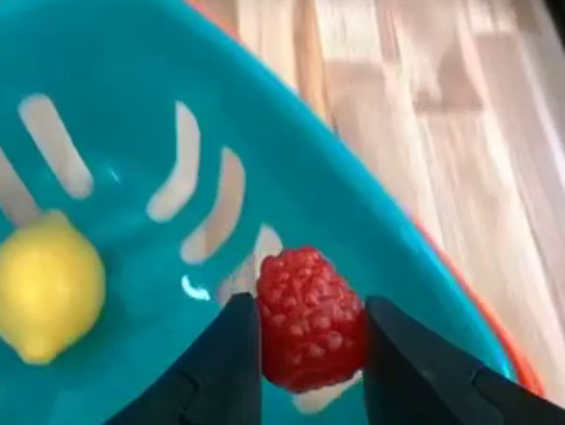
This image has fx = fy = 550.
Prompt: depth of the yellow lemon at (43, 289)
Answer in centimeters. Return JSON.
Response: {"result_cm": 19.7}

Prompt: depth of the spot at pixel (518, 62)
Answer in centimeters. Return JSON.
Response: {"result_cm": 31.4}

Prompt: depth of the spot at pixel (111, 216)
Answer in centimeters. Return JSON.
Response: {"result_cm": 24.7}

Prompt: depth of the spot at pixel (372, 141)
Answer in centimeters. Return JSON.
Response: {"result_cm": 28.1}

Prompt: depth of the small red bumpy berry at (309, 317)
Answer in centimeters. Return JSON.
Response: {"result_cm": 10.0}

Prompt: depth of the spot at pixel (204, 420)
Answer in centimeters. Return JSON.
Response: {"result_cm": 5.9}

